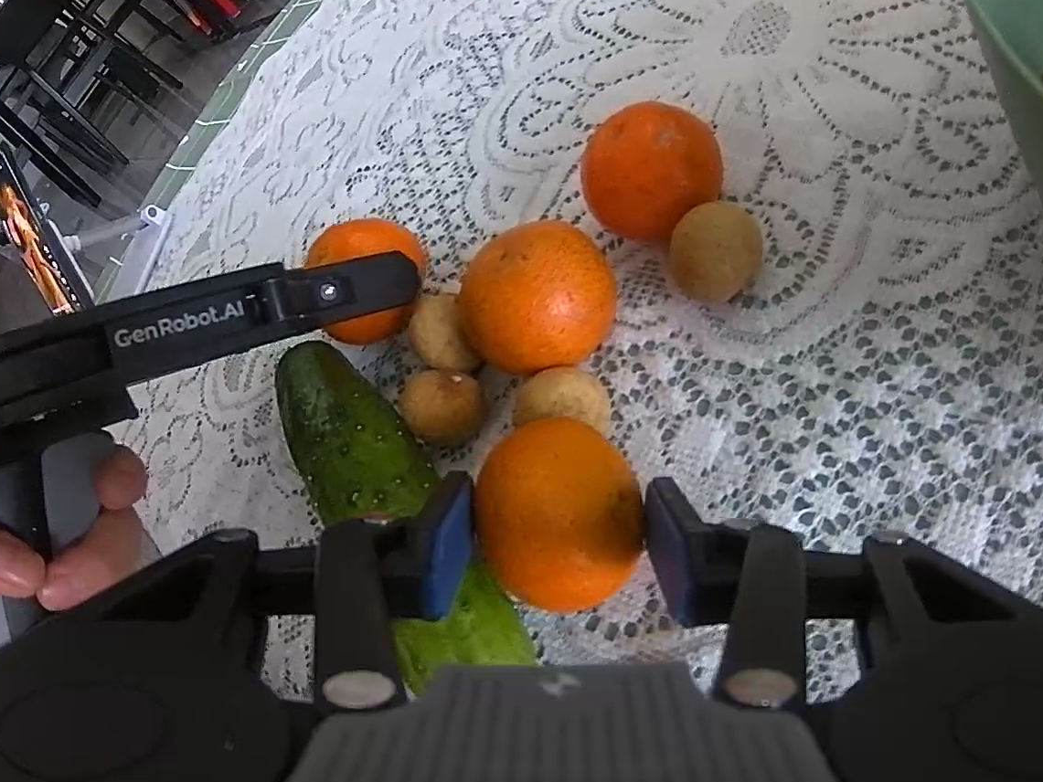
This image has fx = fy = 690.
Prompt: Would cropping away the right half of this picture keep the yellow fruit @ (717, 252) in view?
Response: No

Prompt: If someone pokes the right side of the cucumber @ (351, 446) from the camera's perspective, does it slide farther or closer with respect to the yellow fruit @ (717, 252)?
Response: Farther

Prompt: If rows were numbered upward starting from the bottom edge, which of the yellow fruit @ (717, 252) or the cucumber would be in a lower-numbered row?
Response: The cucumber

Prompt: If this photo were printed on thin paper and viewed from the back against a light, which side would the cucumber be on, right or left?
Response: Right

